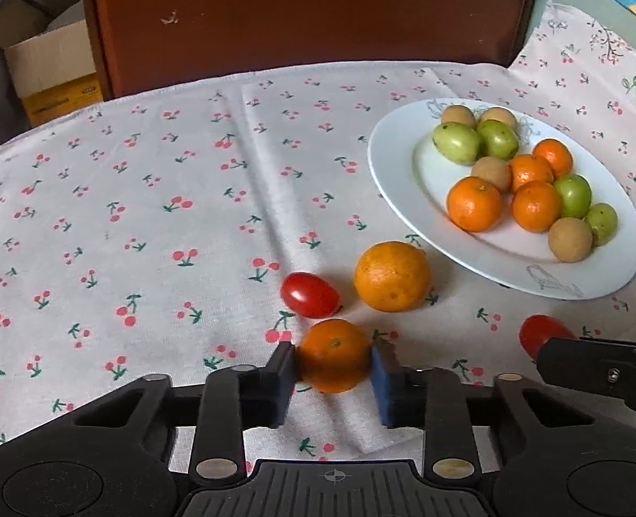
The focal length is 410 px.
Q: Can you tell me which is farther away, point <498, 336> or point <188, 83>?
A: Point <188, 83>
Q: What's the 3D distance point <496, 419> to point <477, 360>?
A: 3.6 inches
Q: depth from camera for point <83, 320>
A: 7.0 inches
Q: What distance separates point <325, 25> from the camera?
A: 12.8 inches
